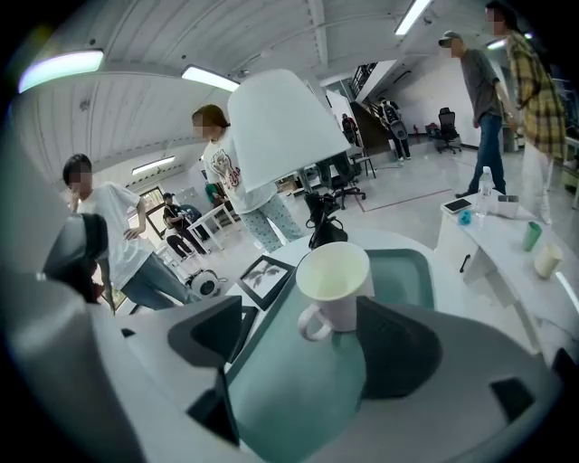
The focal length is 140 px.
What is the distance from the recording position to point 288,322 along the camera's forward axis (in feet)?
0.656

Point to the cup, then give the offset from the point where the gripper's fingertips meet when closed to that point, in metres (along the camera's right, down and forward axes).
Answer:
(335, 279), offset (0.048, -0.004, 0.022)

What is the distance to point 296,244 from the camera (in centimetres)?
39.6

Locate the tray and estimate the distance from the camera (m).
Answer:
(399, 271), 0.186 m

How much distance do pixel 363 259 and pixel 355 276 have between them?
0.078 feet

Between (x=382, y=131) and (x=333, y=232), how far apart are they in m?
5.286

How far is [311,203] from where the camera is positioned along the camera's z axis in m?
0.288

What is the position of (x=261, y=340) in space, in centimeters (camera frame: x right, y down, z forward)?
(-5.2, 18.1, 18.6)

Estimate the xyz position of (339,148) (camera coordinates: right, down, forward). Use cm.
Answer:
(6.5, -11.6, 17.2)

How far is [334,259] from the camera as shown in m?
0.150

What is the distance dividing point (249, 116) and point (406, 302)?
1.133 feet

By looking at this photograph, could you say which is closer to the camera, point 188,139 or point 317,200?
point 317,200

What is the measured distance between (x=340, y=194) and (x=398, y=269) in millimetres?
2026

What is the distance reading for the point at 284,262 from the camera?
333mm

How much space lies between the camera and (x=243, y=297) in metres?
0.291

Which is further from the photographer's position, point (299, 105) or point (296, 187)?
point (296, 187)

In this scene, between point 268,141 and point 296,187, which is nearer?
point 268,141

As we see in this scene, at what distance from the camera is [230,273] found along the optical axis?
1775 millimetres

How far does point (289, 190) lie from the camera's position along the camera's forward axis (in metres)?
3.319
